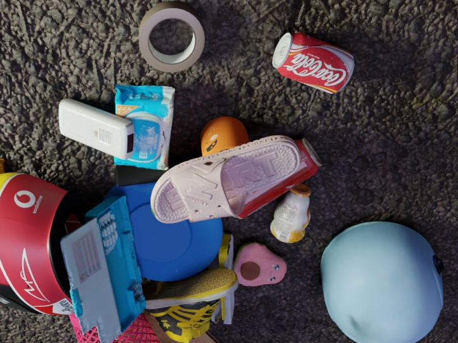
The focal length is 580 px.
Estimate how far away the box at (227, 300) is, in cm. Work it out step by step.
Opposite edges: (223, 233), (223, 322)
Physical span across the view ≈ 17.3 cm
Span in pixels = 322 − 233 = 89 px
Distance from the camera = focal length × physical span / span in pixels = 580 × 17.3 / 89 = 112.7 cm
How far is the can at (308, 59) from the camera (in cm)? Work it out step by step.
Opposite edges: (276, 47), (351, 76)
Physical span across the view ≈ 11.8 cm
Span in pixels = √((351 − 276)² + (76 − 47)²) = 80 px
Distance from the camera = focal length × physical span / span in pixels = 580 × 11.8 / 80 = 85.5 cm
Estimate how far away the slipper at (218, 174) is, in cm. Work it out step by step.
Opposite edges: (151, 209), (304, 163)
Physical span across the view ≈ 23.7 cm
Span in pixels = √((304 − 151)² + (209 − 163)²) = 160 px
Distance from the camera = focal length × physical span / span in pixels = 580 × 23.7 / 160 = 85.9 cm
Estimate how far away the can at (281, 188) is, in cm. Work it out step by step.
Opposite edges: (304, 138), (242, 219)
Physical span across the view ≈ 17.1 cm
Span in pixels = √((304 − 242)² + (219 − 138)²) = 102 px
Distance from the camera = focal length × physical span / span in pixels = 580 × 17.1 / 102 = 97.2 cm
